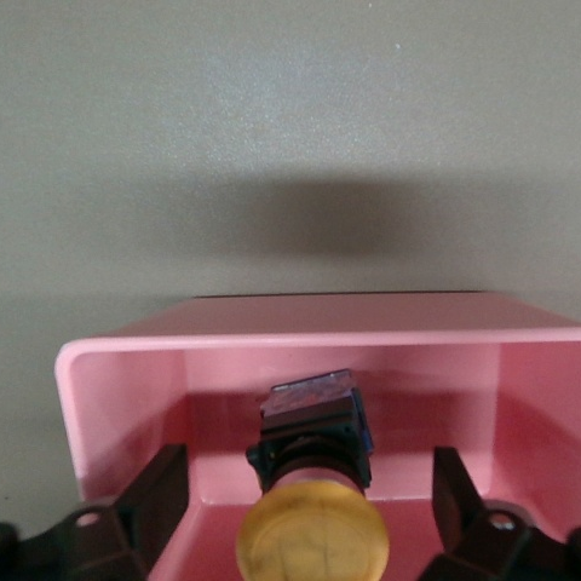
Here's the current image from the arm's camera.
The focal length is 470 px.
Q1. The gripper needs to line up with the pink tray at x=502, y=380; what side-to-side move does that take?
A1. About 76 mm to the right.

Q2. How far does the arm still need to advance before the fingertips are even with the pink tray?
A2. Approx. 30 mm.

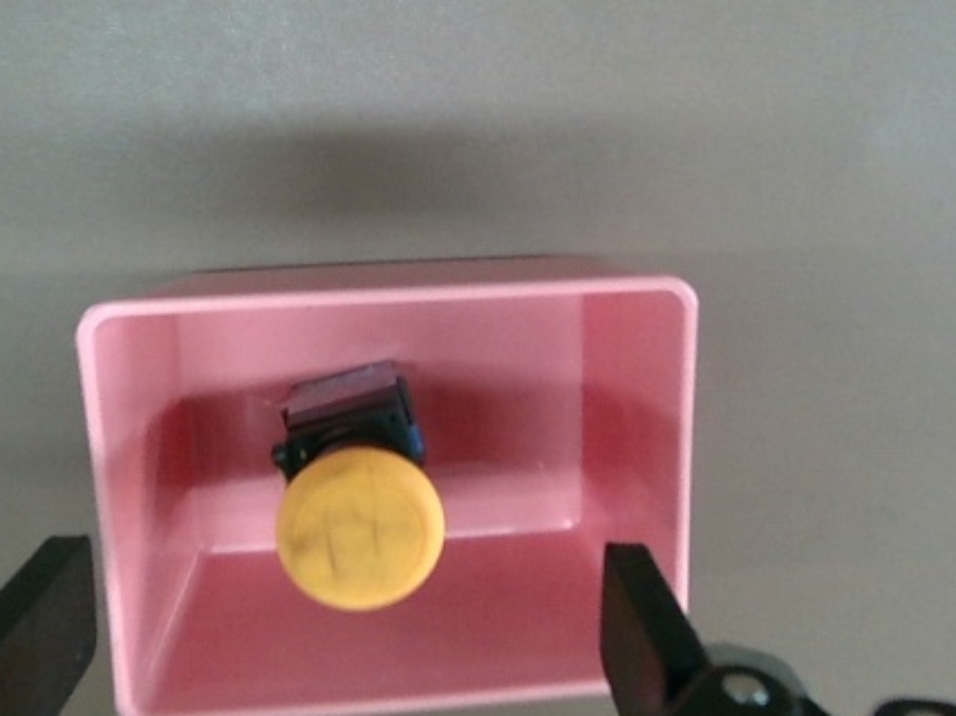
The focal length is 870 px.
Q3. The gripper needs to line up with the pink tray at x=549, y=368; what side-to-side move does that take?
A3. About 56 mm to the right.

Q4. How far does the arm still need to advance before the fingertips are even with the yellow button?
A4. Approx. 30 mm.

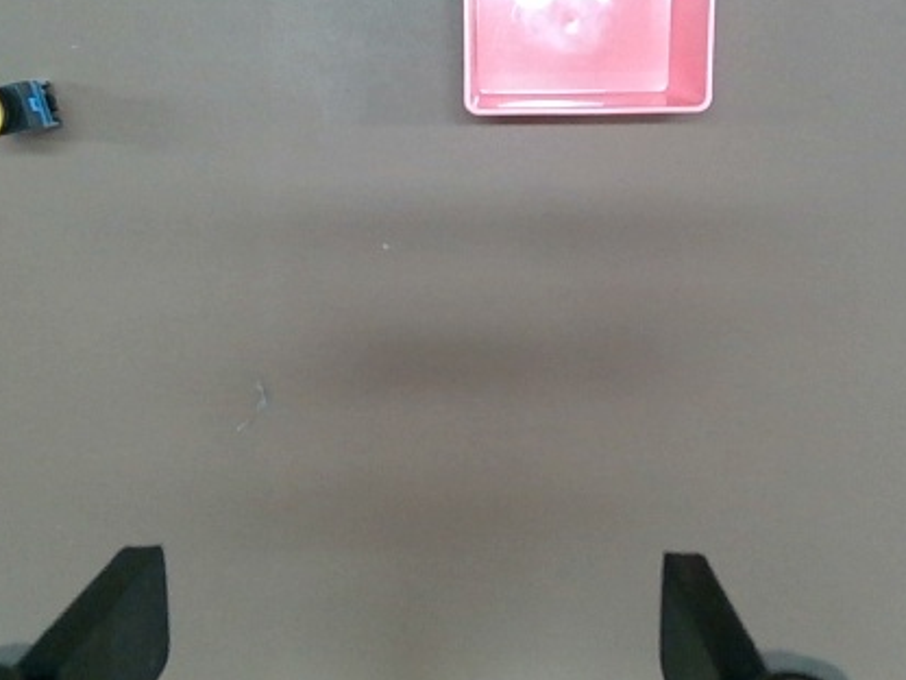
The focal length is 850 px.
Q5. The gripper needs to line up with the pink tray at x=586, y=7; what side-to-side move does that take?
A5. About 85 mm to the right.

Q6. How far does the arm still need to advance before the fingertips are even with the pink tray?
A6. Approx. 401 mm.

